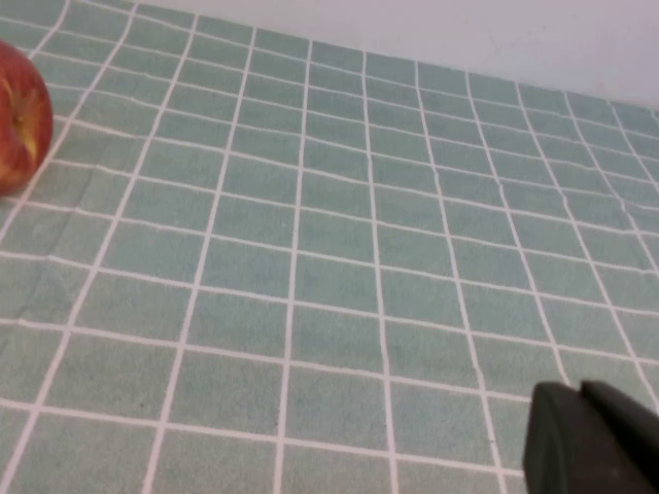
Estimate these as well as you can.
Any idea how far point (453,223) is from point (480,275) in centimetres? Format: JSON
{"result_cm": 4.6}
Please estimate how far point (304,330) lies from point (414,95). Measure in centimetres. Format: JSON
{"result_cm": 28.6}
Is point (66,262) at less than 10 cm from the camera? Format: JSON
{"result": false}
